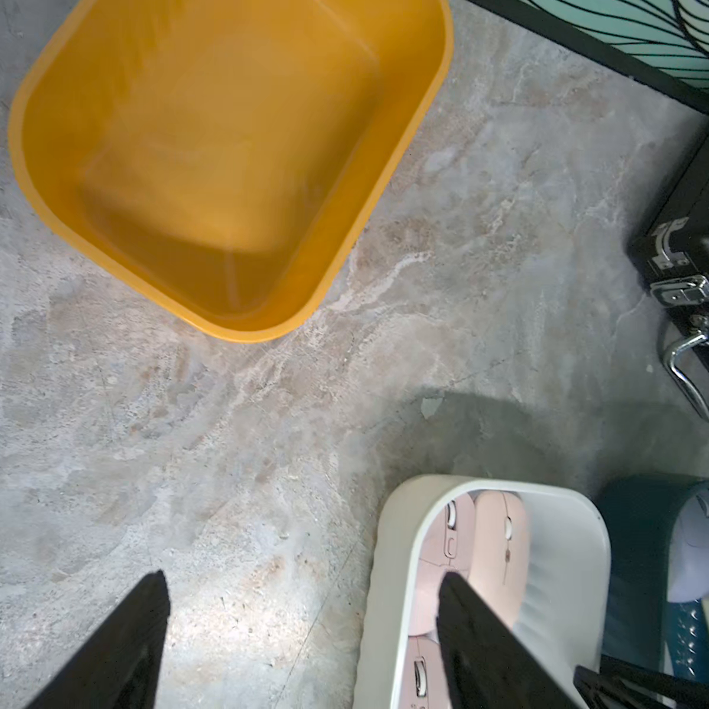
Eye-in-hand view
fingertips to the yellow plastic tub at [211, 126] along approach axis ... 24cm
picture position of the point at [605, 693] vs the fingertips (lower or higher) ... lower
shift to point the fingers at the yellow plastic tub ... left: 6cm / up: 10cm
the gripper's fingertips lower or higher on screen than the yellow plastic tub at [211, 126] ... lower
